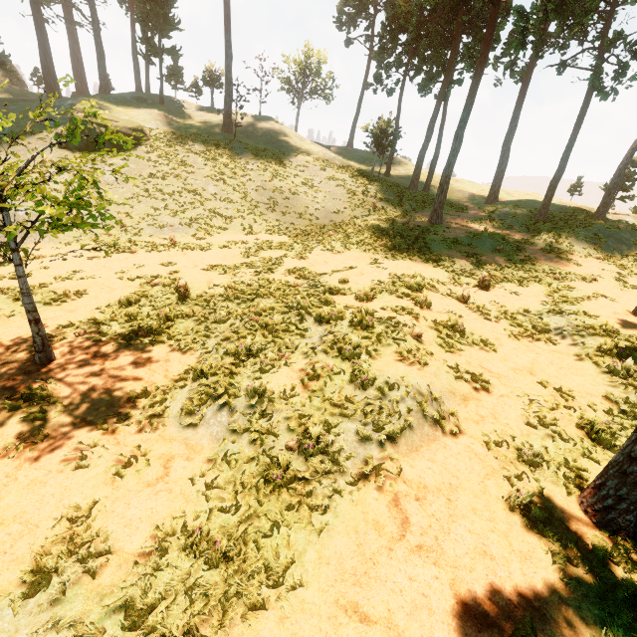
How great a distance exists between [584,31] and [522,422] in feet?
104

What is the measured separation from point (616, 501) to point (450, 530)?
8.55 feet

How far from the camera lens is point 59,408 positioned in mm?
7598

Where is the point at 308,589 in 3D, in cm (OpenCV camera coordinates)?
(-14, 351, 412)

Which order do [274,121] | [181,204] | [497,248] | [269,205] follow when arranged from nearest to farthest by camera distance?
[497,248] → [181,204] → [269,205] → [274,121]

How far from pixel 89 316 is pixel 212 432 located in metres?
8.17

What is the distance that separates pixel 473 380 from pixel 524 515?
3497 millimetres

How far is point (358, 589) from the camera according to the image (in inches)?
162

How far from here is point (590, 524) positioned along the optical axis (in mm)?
5082

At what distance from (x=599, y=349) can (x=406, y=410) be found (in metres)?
7.79

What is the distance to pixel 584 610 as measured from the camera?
13.2ft

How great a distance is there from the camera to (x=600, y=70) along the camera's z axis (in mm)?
20156

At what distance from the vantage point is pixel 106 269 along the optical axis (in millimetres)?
15844

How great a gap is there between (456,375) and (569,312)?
723cm

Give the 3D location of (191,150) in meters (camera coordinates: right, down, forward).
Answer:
(-11.74, -15.52, 29.47)

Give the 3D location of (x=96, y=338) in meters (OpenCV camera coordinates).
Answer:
(-7.10, 0.65, 10.17)

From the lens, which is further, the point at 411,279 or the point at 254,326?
the point at 411,279

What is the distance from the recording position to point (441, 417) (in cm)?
671

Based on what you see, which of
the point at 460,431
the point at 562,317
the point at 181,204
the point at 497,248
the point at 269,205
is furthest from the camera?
the point at 269,205

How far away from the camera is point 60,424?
7.16m

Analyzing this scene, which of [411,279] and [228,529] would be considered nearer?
[228,529]

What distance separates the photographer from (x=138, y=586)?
13.6 ft

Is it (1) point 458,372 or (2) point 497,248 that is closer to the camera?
(1) point 458,372
